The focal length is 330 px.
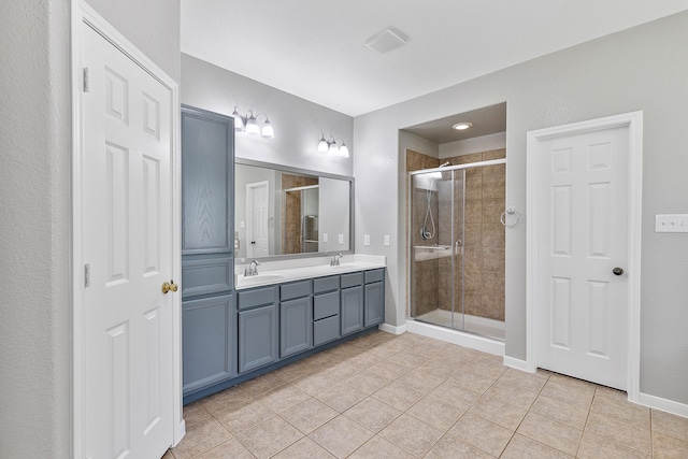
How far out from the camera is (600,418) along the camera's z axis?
2135 mm

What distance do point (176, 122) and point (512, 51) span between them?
8.57 feet

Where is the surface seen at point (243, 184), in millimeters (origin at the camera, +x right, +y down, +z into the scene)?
(-954, -429, 3086)

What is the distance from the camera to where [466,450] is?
1.83 metres

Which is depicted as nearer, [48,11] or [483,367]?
[48,11]

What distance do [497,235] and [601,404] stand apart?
2021 mm

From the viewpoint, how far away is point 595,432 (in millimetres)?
1990

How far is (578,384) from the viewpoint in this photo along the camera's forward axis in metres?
2.60

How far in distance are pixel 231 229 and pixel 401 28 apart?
193 cm

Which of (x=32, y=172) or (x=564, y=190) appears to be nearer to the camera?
(x=32, y=172)

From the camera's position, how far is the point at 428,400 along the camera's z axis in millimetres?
2369

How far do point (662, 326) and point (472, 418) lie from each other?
1470 mm

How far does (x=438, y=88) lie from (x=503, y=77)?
0.64 m

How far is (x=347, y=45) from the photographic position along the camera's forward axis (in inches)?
101

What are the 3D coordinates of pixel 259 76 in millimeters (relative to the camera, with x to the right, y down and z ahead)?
(-806, -1458, 3105)

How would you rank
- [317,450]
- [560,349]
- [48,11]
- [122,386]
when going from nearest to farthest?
[48,11]
[122,386]
[317,450]
[560,349]

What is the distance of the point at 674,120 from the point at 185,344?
3.63 meters

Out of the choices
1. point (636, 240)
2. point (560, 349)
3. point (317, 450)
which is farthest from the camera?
point (560, 349)

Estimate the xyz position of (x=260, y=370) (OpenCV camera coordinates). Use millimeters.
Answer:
(-701, 1184, 2734)

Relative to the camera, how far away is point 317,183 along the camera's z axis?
150 inches

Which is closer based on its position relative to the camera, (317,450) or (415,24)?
(317,450)

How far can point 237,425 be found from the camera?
2.06 meters

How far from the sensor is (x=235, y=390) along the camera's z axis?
251 centimetres
